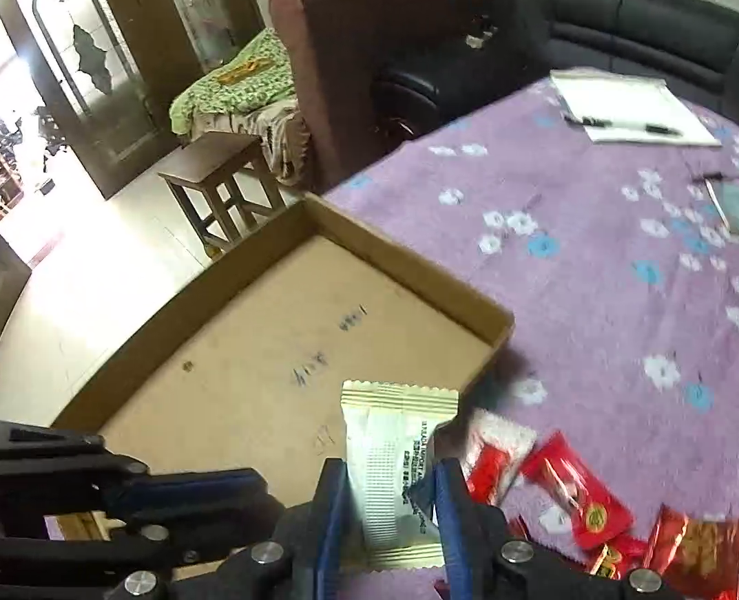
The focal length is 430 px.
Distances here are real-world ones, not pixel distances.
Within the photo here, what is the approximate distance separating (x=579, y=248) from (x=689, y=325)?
10.5 centimetres

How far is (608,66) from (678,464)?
1.343 meters

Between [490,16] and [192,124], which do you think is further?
[192,124]

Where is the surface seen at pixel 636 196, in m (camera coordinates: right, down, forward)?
(0.247, -0.107, 0.334)

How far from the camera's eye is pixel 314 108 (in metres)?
1.306

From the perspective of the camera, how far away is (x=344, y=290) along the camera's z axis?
1.033 feet

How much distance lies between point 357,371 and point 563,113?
40.8 centimetres

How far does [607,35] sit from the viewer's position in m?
1.009

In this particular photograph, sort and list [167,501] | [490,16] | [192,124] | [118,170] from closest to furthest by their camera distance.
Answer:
[167,501], [490,16], [192,124], [118,170]

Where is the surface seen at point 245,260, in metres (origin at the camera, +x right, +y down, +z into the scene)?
(-0.100, -0.033, 0.331)

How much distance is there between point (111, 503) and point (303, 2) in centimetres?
125.8

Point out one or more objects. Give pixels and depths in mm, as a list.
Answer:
- dark red foil packet (701, 548): 137 mm
- white snack packet (395, 455): 107 mm
- open cardboard box (230, 283): 329 mm

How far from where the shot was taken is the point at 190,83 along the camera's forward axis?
259.5 centimetres

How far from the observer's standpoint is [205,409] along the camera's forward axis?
0.273 metres

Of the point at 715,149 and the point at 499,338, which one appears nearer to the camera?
the point at 499,338

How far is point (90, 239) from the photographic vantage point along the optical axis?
2198 millimetres

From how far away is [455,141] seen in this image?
1.407 feet

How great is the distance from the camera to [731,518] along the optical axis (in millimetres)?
153
